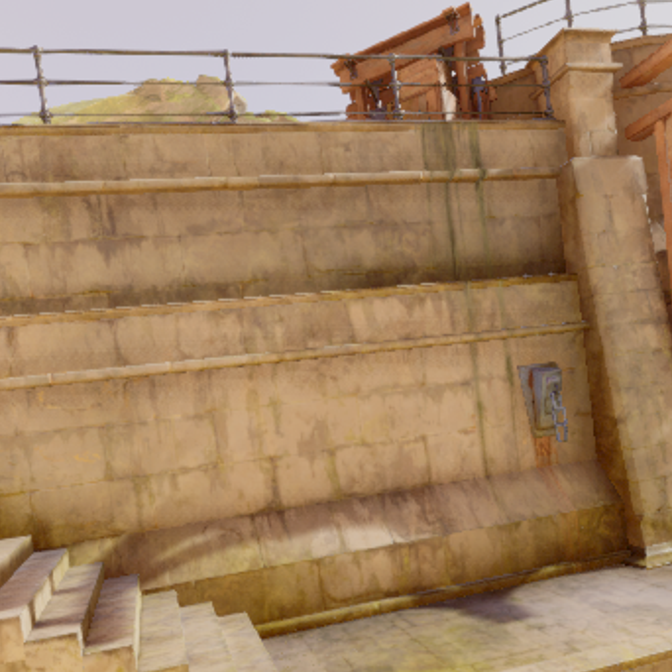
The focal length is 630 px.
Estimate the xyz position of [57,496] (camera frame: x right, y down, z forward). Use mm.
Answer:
(-3027, 1751, 6515)

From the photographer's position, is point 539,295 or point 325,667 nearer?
point 325,667

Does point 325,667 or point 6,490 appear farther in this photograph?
point 6,490

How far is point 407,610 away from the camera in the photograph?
22.5 feet

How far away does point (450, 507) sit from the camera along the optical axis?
7.58m

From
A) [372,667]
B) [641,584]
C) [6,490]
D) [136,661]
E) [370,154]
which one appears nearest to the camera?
[136,661]

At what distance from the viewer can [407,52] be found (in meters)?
10.6

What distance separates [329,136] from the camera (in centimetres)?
829

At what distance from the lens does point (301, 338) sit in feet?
24.9

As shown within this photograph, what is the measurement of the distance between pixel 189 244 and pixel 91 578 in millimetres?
3918

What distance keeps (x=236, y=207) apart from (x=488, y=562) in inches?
207

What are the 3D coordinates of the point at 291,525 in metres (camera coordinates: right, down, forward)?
(-0.52, 2.23, 7.06)

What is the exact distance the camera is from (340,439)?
7532mm

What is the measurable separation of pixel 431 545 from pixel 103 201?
5.50 m

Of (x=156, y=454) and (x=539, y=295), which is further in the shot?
(x=539, y=295)

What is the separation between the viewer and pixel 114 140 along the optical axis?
7.51 metres

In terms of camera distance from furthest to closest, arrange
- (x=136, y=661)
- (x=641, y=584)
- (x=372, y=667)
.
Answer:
1. (x=641, y=584)
2. (x=372, y=667)
3. (x=136, y=661)

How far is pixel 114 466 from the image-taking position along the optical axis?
6735 mm

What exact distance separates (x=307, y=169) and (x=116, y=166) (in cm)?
225

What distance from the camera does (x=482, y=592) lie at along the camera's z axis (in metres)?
7.21

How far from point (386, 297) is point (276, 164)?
209 centimetres

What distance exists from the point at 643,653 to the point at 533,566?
2.49 metres

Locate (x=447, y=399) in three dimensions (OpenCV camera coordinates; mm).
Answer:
(1399, 853, 8015)
